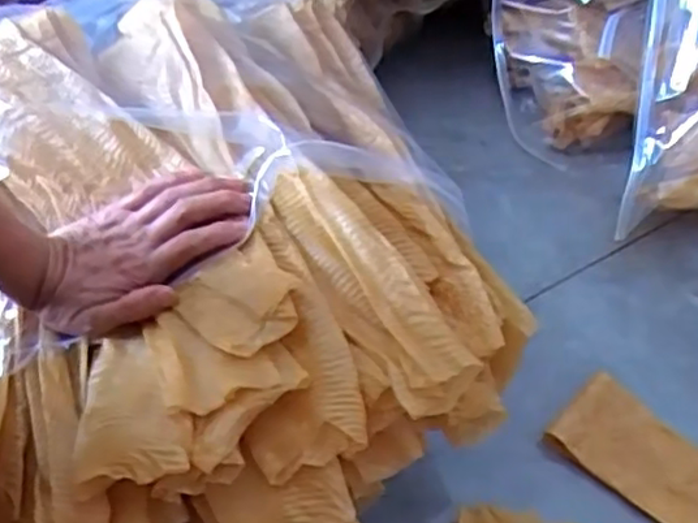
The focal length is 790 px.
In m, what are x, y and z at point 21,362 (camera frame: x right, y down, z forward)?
(-0.213, 0.066, 0.504)

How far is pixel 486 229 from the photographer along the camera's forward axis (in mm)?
794

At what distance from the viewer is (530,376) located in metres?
0.696

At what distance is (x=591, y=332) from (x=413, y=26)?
0.375 metres

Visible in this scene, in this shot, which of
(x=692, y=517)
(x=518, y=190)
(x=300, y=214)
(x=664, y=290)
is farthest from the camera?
(x=518, y=190)

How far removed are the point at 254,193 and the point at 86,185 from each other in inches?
4.91

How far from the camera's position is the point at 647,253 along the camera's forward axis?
771 millimetres

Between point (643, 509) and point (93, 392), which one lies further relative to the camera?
point (643, 509)

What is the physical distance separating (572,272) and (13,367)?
0.506 meters

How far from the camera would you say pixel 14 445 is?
470 millimetres

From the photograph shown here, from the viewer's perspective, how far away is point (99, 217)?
535 millimetres

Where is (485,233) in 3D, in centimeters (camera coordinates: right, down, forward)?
(13.6, -2.7, 79.1)

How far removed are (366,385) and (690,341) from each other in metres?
0.405

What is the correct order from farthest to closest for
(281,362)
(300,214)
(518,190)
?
(518,190), (300,214), (281,362)

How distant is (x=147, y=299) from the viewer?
0.498m

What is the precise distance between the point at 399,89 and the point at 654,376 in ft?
1.279

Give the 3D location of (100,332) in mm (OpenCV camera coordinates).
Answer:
(-162, 47, 507)

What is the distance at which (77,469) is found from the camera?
430 millimetres

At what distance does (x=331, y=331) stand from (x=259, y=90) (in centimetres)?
20.0

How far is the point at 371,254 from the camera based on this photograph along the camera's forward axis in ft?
1.620

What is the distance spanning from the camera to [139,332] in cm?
50.4

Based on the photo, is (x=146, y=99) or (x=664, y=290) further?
(x=664, y=290)

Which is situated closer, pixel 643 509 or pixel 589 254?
pixel 643 509
